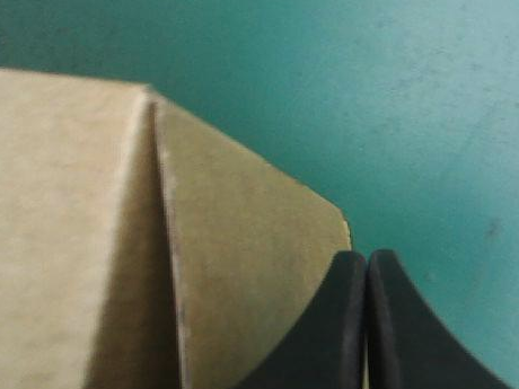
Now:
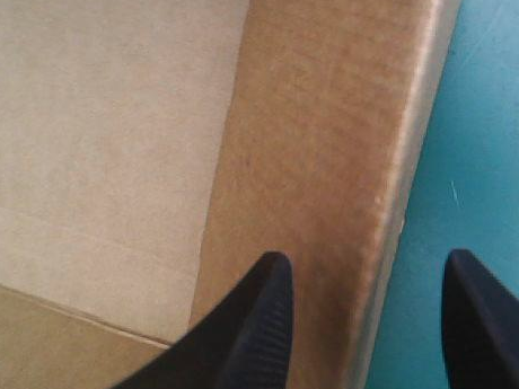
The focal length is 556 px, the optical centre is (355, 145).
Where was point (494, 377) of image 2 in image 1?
on the gripper
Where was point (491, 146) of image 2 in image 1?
[321, 149]
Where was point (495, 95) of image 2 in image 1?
[326, 110]
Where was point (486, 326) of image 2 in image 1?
on the gripper
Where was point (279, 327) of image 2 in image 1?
on the gripper
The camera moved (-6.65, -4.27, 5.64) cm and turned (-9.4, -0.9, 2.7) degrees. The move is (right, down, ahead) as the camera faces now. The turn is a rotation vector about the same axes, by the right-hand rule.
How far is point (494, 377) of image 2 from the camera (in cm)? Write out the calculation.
In image 1: it moves with the camera, so can't triangulate
Depth ≈ 8.1 cm
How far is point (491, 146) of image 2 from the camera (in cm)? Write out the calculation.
In image 1: (321, 149)
Lens distortion: small
Corrected for the turn = (321, 149) rotated by (9.4, 0.9, -2.7) degrees = (327, 59)
Parallax in x = 327 - 491 = -164 px
Pixels from centre = 327 - 355 = -28 px
Depth = (focal length · move right - pixels from centre · move ahead) / parallax = (556 · (-6.65) - (-28) · 5.64) / (-164) = (-3697.4 - (-157.92)) / (-164) = -3539.48 / (-164) = 21.6 cm
